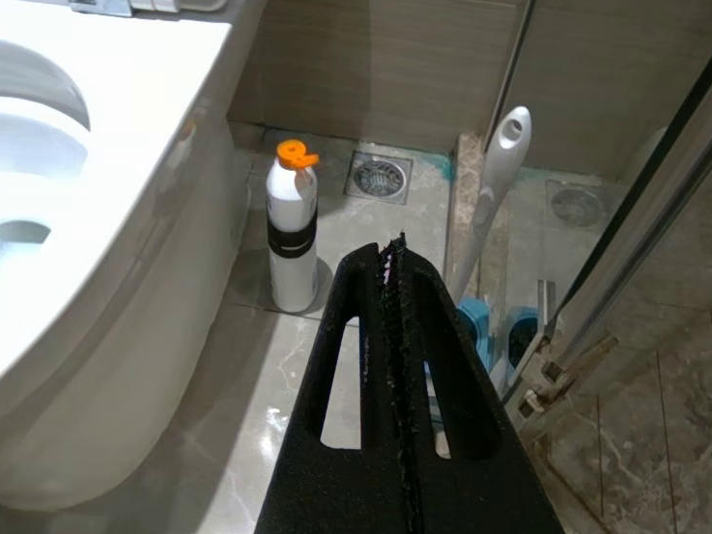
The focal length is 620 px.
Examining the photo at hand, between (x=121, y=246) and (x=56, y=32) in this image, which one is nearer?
(x=121, y=246)

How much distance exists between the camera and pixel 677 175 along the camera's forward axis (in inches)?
11.77

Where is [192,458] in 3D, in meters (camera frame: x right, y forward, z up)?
(-0.188, 0.694, -0.219)

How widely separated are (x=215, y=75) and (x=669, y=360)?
644 millimetres

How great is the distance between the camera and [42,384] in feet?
1.28

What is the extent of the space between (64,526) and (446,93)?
2.427 feet

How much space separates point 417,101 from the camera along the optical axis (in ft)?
3.02

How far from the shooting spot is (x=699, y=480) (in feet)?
2.31

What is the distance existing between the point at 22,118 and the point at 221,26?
200 mm

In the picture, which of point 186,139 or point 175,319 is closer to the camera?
point 186,139

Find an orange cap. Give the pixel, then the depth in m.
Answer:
(293, 154), 0.634 m

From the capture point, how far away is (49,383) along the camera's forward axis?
15.72 inches

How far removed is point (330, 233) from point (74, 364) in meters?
0.51

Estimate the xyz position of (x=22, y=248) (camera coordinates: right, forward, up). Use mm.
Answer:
(-335, 605, 19)

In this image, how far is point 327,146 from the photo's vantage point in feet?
3.22

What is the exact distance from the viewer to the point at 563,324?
408 millimetres

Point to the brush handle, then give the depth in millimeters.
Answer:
(498, 180), 454 millimeters

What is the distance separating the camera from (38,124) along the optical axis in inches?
21.52
